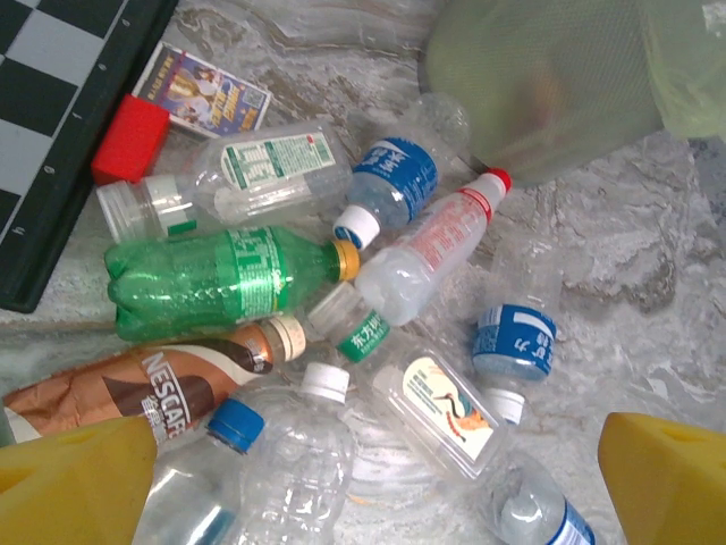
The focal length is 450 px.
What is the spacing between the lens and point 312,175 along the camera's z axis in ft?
1.008

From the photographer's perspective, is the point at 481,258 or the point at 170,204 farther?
the point at 481,258

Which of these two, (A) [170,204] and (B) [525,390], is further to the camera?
(B) [525,390]

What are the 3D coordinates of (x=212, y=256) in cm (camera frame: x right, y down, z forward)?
(-9.3, -1.0, 26.7)

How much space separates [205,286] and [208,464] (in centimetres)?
11.5

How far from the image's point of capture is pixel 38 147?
25.7cm

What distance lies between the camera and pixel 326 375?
0.954 ft

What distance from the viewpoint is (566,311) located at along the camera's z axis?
1.514 feet

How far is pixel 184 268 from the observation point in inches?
10.26

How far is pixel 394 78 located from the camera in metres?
0.444

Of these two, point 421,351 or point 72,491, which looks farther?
point 421,351

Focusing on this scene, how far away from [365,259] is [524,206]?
8.33 inches

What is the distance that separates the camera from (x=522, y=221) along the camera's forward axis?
18.47 inches

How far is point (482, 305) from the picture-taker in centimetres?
41.9

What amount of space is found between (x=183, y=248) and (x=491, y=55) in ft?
0.928

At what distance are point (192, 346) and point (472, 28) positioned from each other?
0.333m

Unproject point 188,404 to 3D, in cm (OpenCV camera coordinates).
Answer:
(-10.1, 7.4, 24.8)

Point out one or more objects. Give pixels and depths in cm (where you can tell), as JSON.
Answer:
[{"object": "red block", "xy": [131, 136], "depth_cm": 29.1}, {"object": "card", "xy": [205, 92], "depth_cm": 33.4}, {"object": "bird-label bottle", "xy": [448, 414], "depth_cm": 30.4}, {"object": "clear white-capped bottle", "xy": [301, 455]}]
